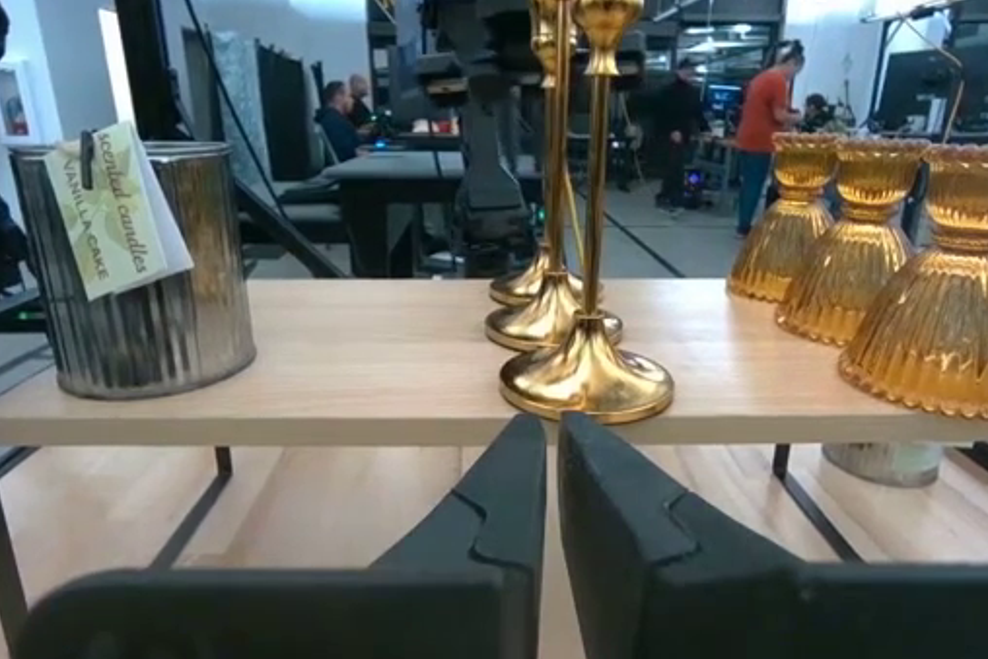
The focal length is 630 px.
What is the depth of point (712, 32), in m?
4.288
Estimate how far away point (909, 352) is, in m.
0.241
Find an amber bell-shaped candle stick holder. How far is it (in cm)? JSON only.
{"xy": [946, 348], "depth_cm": 23.5}
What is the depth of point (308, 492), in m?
0.436
